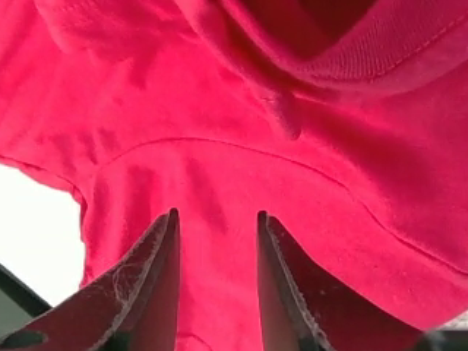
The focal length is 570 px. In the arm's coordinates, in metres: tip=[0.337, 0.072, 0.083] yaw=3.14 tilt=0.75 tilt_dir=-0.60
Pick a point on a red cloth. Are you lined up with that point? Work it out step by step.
Red cloth: at (3, 21)
Where the gripper would land if lowered vertically: (321, 151)
Gap right in the image ~ -0.181 m
Gap up in the image ~ 0.016 m
Image right, in the arm's axes = (cos(yaw), sin(yaw)) = (cos(3.14), sin(3.14)) = (-1.000, 0.002)
Image up, in the arm's axes = (-sin(yaw), cos(yaw)) = (-0.002, -1.000)
Move = gap right * image right + gap up * image up = -0.181 * (-1.000, 0.002) + 0.016 * (-0.002, -1.000) = (0.181, -0.016) m
Target = tip + move = (0.337, 0.072) + (0.181, -0.016) = (0.518, 0.056) m
Distance to move = sqrt(0.181**2 + (-0.016)**2) = 0.182 m
Lined up (within 0.02 m)? 0.182 >= 0.02, so no
